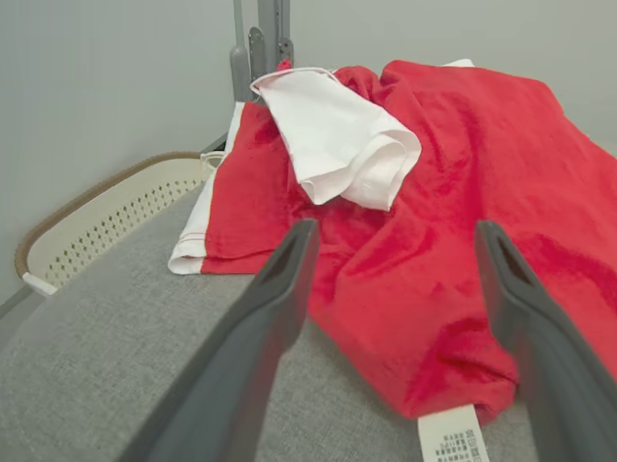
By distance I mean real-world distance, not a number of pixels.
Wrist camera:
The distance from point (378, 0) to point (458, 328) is 73 cm.
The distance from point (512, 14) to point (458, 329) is 66 cm.
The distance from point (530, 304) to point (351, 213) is 17 cm.
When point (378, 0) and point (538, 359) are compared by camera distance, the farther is point (378, 0).
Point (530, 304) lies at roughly 7 cm from the camera.
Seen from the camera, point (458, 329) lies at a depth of 17 cm.
